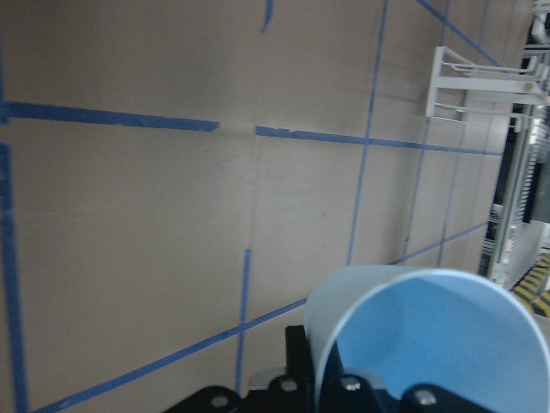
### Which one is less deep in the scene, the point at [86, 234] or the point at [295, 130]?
point at [86, 234]

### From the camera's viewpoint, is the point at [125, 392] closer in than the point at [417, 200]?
Yes

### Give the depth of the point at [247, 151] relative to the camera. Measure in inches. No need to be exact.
16

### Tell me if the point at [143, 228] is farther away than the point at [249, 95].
No

